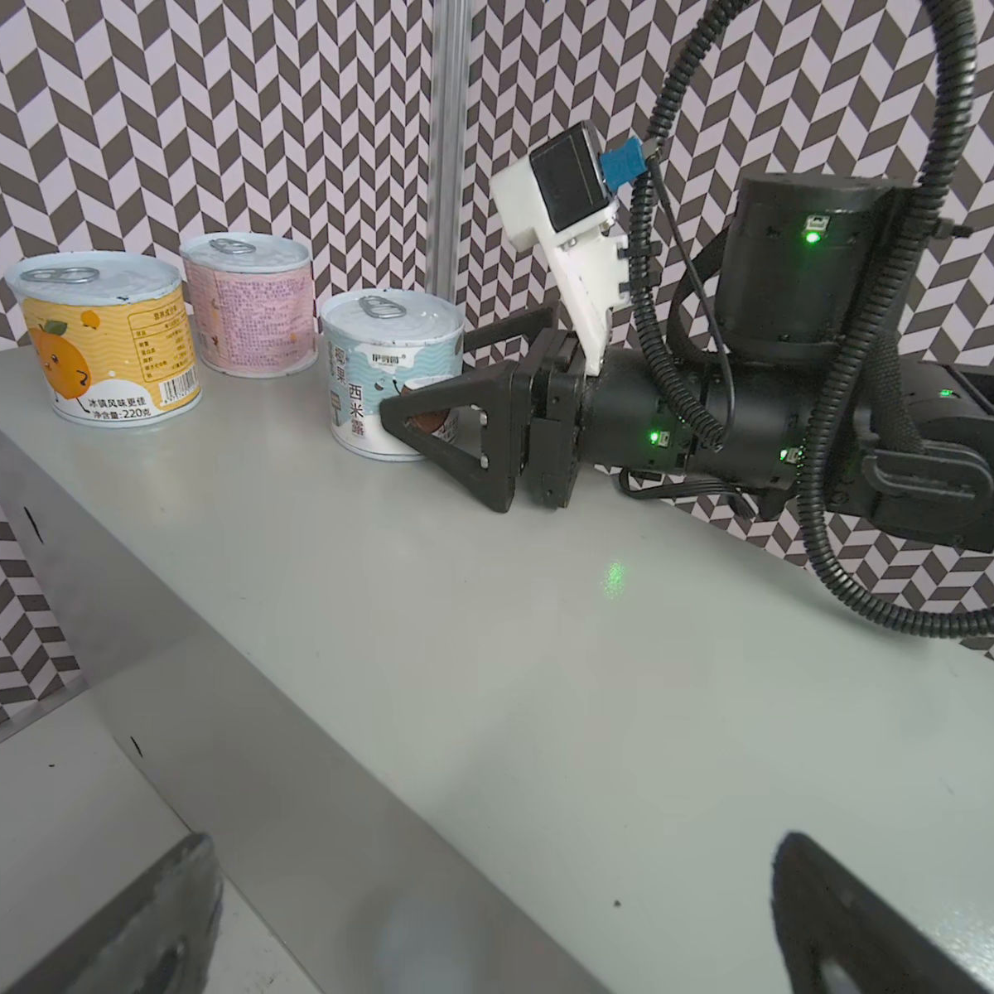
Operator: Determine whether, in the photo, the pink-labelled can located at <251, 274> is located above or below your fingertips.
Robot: In the photo, the pink-labelled can located at <251, 274> is above the fingertips.
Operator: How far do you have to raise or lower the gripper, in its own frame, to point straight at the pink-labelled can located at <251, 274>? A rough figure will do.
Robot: The gripper should go 7 centimeters up.
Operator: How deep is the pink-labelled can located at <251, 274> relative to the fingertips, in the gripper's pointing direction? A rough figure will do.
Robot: Roughly 30 centimeters.
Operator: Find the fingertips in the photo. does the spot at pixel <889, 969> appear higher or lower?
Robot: In the photo, the spot at pixel <889, 969> appears lower than the fingertips.
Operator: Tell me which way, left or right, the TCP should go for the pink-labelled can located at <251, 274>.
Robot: Left, I think.
